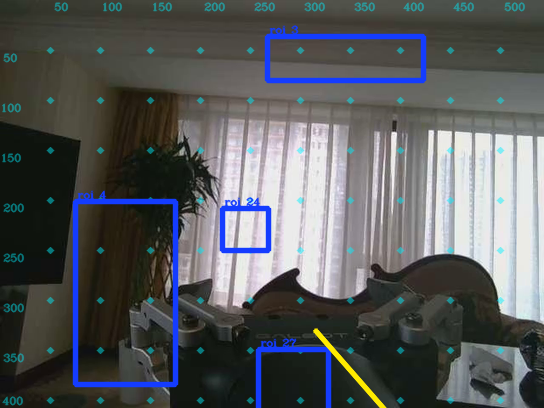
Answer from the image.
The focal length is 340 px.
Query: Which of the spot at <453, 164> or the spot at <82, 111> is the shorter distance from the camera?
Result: spot at <82, 111>
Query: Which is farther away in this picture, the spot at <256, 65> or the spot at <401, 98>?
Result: spot at <401, 98>
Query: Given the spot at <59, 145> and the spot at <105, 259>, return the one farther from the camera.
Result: spot at <105, 259>
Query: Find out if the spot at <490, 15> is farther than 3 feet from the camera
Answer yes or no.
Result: yes
